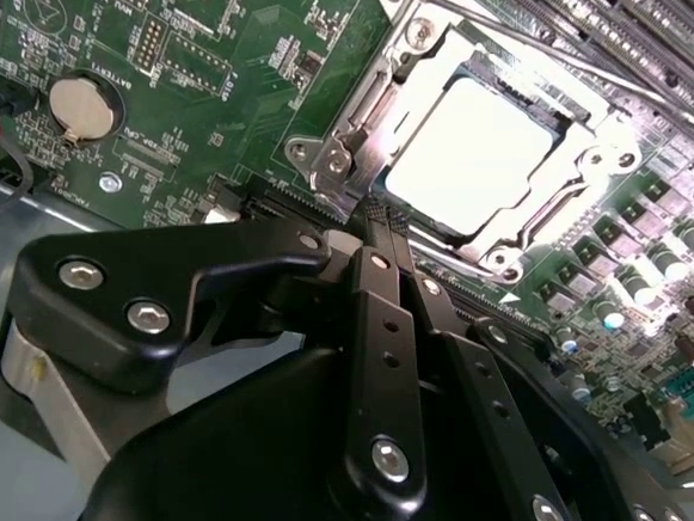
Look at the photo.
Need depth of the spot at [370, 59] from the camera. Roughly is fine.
Roughly 14 cm
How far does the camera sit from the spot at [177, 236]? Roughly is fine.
Roughly 9 cm
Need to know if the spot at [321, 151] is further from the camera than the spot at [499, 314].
No
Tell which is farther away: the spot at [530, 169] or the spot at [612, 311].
The spot at [612, 311]
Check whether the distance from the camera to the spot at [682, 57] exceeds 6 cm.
Yes
